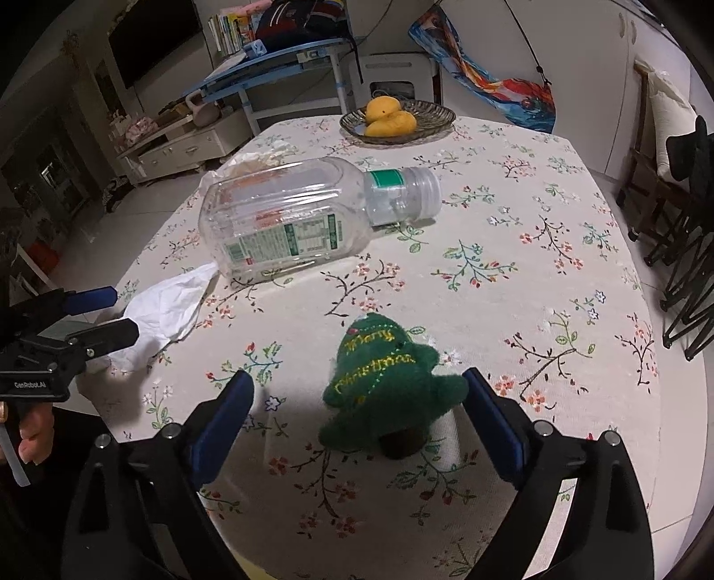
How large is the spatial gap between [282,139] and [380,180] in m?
0.275

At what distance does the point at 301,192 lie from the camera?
14.8 cm

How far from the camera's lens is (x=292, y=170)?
160 mm

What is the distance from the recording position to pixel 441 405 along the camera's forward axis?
0.310 ft

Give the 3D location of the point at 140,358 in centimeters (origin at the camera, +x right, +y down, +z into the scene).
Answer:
(-16.5, 4.4, 15.8)

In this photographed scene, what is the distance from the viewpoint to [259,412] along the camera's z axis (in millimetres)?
132

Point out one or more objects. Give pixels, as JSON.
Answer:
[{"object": "clear plastic bottle", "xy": [286, 219]}]

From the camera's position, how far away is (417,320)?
0.150m

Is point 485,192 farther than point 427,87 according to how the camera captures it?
No

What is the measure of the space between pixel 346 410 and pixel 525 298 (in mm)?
121

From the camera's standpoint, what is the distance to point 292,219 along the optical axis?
150mm

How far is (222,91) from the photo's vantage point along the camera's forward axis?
0.864 metres

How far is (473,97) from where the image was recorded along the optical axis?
0.787m

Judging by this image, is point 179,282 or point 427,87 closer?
point 179,282

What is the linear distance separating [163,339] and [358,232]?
0.162 metres

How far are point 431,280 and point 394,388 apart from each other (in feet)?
0.289

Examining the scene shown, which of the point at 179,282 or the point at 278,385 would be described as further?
the point at 179,282

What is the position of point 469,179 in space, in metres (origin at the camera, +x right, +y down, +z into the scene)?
(0.104, -0.112, 0.222)
